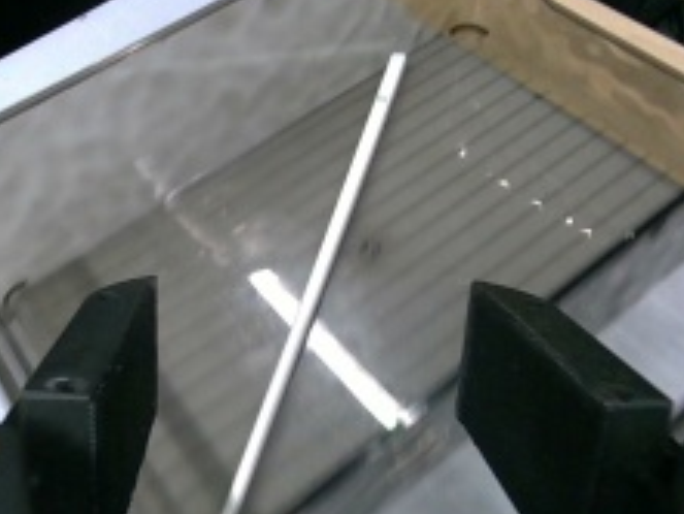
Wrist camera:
[request] Please determine whether the spot at (546, 230) is closer to the camera than the spot at (35, 184).
[reply] No
[request] How far into the scene is the spot at (335, 348), counting from the camera?
[reply] The camera sees the spot at (335, 348) at a depth of 242mm.
[request] Is the spot at (441, 354) or the spot at (558, 156) the nearer one?
[reply] Comparing how far the spot at (441, 354) and the spot at (558, 156) are from the camera, the nearer is the spot at (441, 354).
